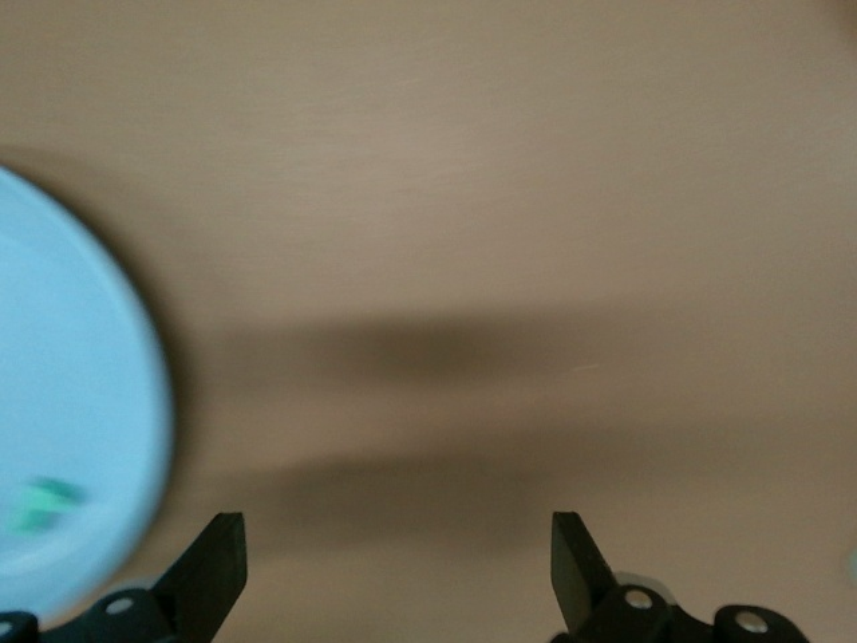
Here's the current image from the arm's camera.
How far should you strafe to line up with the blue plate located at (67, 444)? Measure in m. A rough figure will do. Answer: Maybe 0.14 m to the left.
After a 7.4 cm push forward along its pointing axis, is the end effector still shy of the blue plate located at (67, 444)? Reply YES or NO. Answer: NO.
